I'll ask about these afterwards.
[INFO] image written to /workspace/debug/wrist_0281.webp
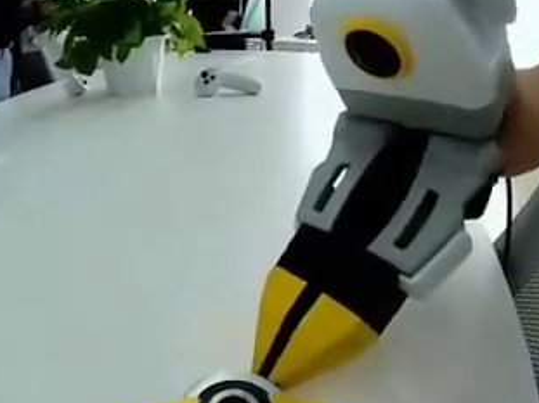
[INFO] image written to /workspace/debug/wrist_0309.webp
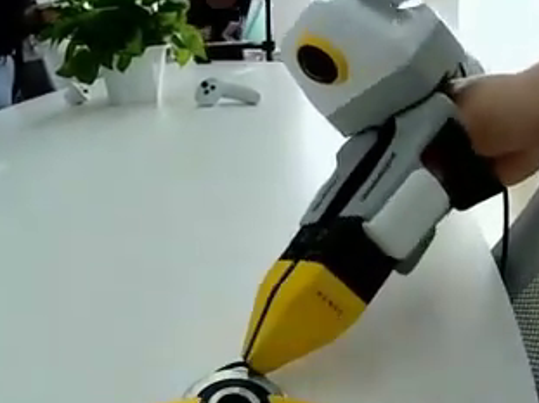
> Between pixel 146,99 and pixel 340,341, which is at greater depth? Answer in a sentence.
Of pixel 146,99 and pixel 340,341, the one sitting further away is pixel 146,99.
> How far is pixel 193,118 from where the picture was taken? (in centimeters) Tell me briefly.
Looking through the camera, pixel 193,118 is about 60.2 cm away.
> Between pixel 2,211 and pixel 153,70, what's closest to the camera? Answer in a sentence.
Comparing pixel 2,211 with pixel 153,70, the nearer to the camera is pixel 2,211.
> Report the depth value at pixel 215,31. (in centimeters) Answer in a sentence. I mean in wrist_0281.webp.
Seen from the camera, pixel 215,31 lies at a depth of 189.4 cm.
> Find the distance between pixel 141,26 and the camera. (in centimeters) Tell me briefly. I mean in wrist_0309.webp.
The distance from the camera to pixel 141,26 is 64.0 cm.
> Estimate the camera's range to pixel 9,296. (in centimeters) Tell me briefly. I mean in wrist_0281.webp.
The scene depth at pixel 9,296 is 18.0 cm.
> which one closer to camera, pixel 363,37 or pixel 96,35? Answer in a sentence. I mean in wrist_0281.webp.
For pixel 363,37 versus pixel 96,35, closer to the camera is pixel 363,37.
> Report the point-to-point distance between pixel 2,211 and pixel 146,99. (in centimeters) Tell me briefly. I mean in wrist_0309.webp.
The straight-line distance between pixel 2,211 and pixel 146,99 is 51.5 cm.
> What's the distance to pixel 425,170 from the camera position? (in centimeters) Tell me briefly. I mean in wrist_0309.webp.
The distance between the lens and pixel 425,170 is 12.4 cm.
